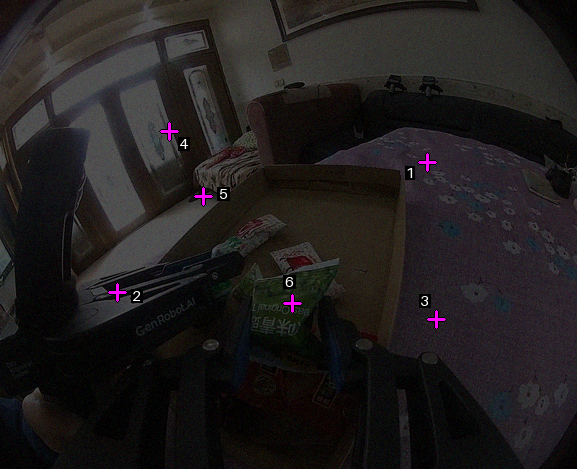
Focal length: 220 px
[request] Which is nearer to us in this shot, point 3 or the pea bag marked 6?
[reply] the pea bag marked 6
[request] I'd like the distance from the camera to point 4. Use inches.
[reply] 91.6 inches
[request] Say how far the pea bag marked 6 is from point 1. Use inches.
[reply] 15.4 inches
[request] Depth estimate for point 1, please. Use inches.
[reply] 13.1 inches
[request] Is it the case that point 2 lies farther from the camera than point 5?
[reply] nope
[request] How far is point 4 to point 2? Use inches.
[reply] 120.9 inches
